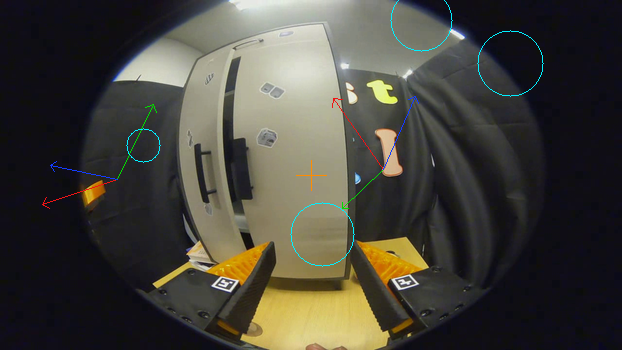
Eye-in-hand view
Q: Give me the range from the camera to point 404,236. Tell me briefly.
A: Somewhere near 83.9 centimetres.
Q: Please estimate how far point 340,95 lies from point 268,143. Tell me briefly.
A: Approximately 19.6 centimetres.
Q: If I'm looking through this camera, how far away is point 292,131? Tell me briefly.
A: The depth is 30.3 centimetres.
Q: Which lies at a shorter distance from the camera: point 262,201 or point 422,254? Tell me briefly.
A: That would be point 262,201.
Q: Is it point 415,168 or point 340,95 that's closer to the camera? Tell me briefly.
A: Point 340,95, I think.
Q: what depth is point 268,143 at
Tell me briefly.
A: Somewhere near 30.8 centimetres.
